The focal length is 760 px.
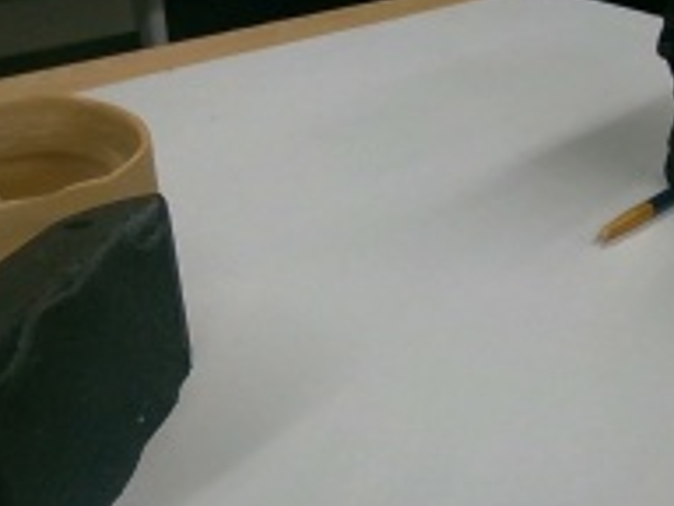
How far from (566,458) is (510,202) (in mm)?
159

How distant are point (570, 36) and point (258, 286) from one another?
16.09 inches

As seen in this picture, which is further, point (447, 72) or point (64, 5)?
point (64, 5)

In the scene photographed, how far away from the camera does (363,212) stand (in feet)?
1.113

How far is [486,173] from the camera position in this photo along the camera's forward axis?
37.4cm

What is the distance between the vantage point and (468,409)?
0.763ft

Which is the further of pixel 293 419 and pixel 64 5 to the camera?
pixel 64 5

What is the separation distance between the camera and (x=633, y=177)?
370 mm

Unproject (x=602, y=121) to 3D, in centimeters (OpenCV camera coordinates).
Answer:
(15.7, -7.9, 43.5)

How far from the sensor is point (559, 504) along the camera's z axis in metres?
0.199

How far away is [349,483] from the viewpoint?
0.688ft

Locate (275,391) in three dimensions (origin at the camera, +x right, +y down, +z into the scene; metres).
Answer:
(-0.018, 0.043, 0.242)

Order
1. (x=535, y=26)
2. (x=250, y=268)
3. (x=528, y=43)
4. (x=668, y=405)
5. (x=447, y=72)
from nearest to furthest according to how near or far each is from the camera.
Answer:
(x=668, y=405) → (x=250, y=268) → (x=447, y=72) → (x=528, y=43) → (x=535, y=26)

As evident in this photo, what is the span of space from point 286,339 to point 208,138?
17.2cm

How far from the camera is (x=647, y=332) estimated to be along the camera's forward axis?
263 millimetres

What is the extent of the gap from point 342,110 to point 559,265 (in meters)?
0.186

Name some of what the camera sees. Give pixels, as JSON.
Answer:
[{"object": "tan cup", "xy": [68, 166]}]

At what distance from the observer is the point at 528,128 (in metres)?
0.425
